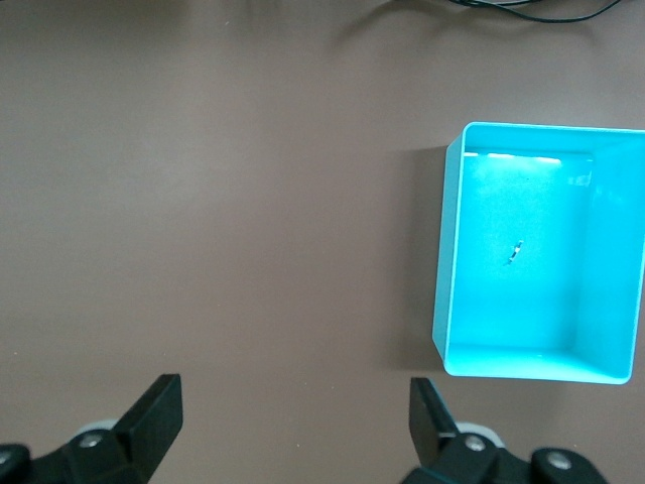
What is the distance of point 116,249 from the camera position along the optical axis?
0.600 meters

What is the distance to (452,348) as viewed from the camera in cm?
58.4

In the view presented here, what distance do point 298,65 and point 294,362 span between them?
0.451m

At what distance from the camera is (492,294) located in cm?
59.1

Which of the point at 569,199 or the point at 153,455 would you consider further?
the point at 569,199

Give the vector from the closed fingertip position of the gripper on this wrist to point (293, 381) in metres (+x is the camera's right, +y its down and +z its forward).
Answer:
(-0.038, 0.157, 0.446)

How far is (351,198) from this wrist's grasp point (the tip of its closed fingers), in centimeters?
44.6

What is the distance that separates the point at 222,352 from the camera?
1.997 ft

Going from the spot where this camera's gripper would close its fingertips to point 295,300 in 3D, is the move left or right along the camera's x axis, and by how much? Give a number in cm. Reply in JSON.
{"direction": "left", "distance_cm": 3.4}

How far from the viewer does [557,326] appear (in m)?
0.591

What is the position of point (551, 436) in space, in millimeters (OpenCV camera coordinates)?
(357, 303, 608)

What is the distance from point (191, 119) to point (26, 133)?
0.256 meters

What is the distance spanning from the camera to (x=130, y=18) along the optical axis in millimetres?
574

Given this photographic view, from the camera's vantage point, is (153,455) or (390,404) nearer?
(153,455)

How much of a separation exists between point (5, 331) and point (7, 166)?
0.258 meters

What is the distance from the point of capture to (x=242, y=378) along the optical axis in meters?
0.611

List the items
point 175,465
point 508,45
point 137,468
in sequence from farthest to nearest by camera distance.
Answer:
point 175,465
point 508,45
point 137,468

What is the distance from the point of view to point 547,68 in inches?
22.41

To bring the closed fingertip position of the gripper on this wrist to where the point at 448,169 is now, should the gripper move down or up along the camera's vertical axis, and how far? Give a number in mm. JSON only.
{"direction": "up", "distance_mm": 165}

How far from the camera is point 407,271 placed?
59.5 cm

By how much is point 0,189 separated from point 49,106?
150 mm

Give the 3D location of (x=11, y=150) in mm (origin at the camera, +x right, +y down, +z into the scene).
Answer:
(-479, -142, 591)

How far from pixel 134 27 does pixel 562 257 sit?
728 millimetres

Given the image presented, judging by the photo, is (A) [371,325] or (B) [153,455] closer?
(B) [153,455]

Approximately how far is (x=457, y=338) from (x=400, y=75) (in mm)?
405

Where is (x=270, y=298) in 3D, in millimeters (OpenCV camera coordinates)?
(-84, 85, 601)

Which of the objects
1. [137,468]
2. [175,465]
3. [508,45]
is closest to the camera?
[137,468]
